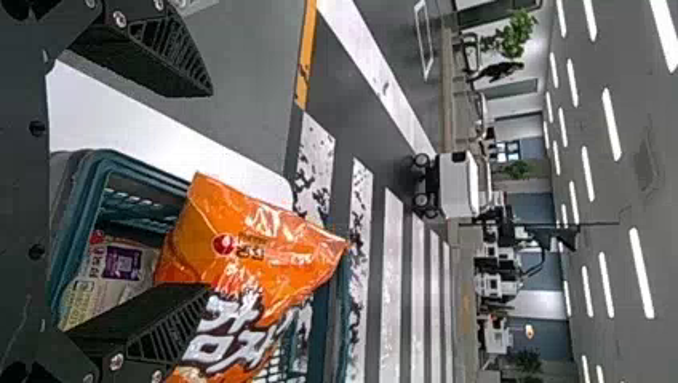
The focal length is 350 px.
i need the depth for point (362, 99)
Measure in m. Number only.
2.96

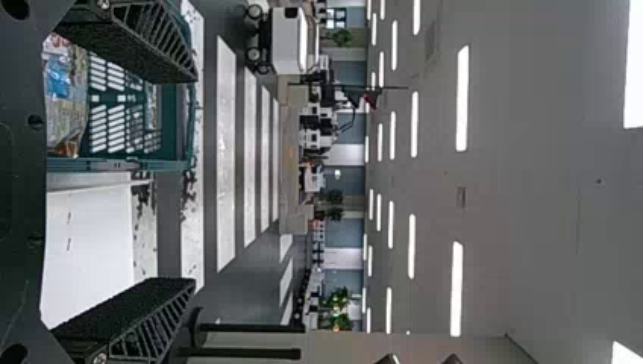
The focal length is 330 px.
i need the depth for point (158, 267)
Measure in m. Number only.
2.08

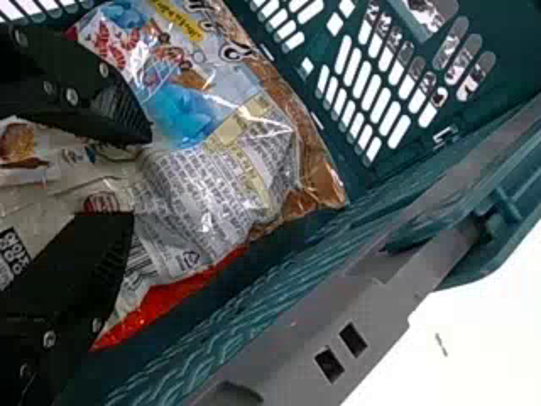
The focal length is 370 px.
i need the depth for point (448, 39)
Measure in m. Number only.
0.24

